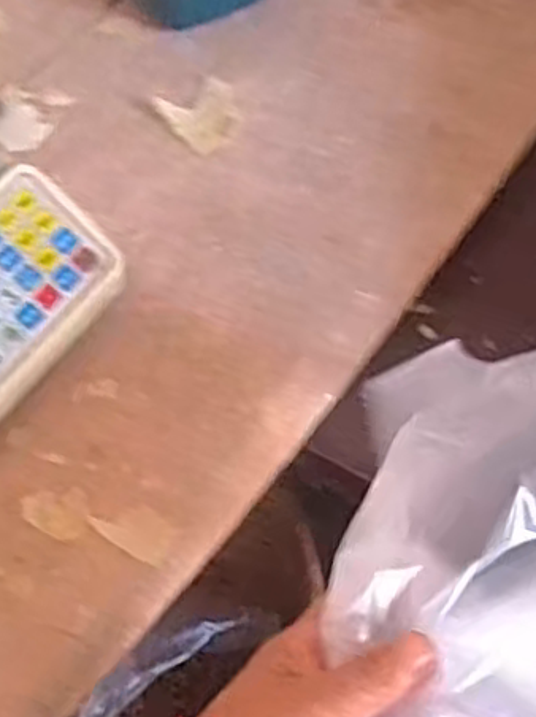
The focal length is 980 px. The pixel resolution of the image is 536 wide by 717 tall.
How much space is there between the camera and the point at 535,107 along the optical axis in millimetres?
775

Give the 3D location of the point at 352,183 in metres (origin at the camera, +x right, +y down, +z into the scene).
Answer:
(0.061, -0.127, 0.746)

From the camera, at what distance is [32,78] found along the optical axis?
80.6cm

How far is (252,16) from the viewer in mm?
847

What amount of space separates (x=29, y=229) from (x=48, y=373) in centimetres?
9.2

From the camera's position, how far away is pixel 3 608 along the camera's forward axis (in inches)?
21.50

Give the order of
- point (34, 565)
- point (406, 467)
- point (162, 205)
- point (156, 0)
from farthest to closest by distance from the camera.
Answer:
point (156, 0)
point (162, 205)
point (34, 565)
point (406, 467)

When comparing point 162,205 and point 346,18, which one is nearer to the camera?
point 162,205

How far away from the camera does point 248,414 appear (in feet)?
2.032

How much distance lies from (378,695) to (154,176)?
1.615ft

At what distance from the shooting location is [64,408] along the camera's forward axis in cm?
62.5

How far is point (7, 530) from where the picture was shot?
1.887 feet

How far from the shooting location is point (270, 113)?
787mm

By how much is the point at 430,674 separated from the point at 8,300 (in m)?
0.375

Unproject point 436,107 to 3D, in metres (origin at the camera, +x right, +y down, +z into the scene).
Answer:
(0.129, -0.192, 0.792)

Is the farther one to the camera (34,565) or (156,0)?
(156,0)

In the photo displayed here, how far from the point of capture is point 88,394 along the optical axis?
2.076 ft

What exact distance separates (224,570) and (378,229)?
0.934 ft

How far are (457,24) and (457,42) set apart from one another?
21 millimetres

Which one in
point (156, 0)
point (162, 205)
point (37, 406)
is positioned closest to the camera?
point (37, 406)

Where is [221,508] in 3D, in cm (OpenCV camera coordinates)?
(-2.8, 9.1, 58.9)

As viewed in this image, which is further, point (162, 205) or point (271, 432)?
point (162, 205)

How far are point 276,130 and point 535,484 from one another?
0.454m
